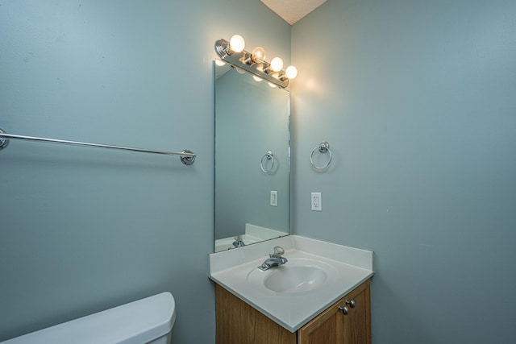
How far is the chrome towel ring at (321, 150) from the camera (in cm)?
136.8
